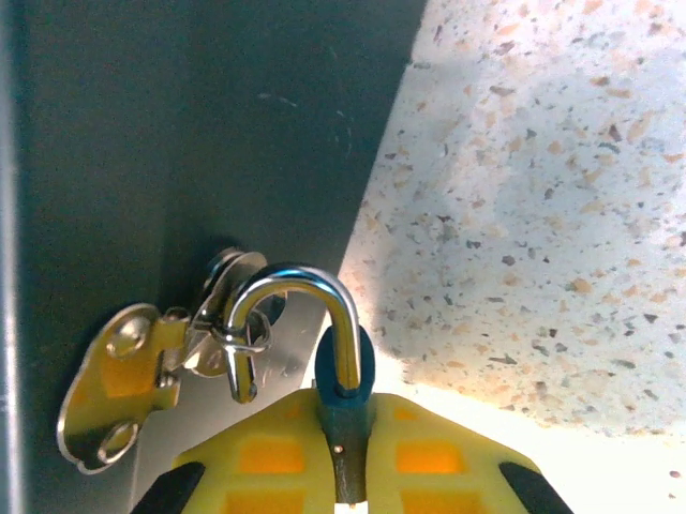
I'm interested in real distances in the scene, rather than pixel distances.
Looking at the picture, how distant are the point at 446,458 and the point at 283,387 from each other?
0.164 ft

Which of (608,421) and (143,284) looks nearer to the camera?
(143,284)

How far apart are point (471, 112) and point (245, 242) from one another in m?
0.05

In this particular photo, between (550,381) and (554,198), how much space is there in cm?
3.9

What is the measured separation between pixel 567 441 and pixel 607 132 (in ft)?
0.21

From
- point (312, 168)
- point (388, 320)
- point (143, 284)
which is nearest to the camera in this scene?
point (143, 284)

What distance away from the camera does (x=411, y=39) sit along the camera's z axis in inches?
3.27

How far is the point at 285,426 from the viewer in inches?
2.97

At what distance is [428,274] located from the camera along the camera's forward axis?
96mm

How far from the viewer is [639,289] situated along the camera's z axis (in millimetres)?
78

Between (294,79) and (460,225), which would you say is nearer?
(294,79)

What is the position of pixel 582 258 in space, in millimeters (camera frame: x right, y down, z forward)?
(46, -1, 81)

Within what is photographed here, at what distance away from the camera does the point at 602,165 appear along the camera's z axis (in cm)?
7.5

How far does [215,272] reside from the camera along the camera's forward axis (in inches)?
2.48

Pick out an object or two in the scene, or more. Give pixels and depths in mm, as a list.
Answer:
- metal hasp (161, 364): 61 mm

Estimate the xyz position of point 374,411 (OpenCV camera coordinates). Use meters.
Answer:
(0.006, 0.029, 0.080)

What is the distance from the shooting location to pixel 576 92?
7.5 cm

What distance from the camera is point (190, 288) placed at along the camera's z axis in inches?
2.39
